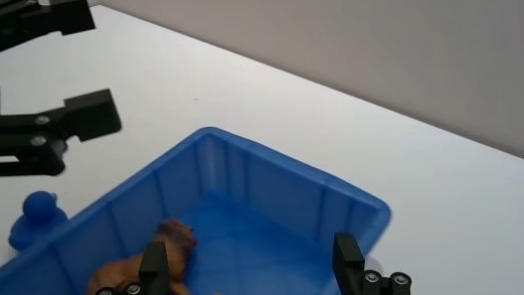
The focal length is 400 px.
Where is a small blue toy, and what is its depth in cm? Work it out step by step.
Position in the image: (42, 214)
Endpoints: (10, 233), (55, 202)
Span in the image = √((55 − 10)² + (233 − 202)²) = 55 px
Physical span ≈ 4.4 cm
Distance from the camera = focal length × physical span / span in the image = 400 × 4.4 / 55 = 32.0 cm
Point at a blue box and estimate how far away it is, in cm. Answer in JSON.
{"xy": [264, 211], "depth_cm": 35.8}
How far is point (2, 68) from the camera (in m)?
0.619
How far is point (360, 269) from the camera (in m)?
0.160
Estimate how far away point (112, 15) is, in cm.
76.7
